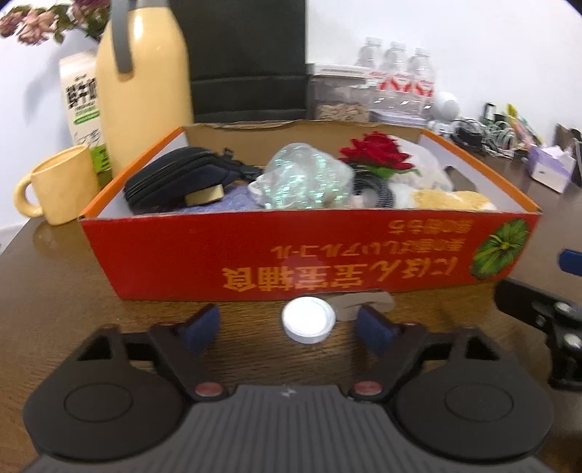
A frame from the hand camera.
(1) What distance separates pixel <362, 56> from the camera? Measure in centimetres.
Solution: 47.4 cm
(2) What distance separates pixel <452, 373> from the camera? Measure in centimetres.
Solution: 5.9 cm
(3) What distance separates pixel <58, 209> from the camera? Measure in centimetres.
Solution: 24.5 cm
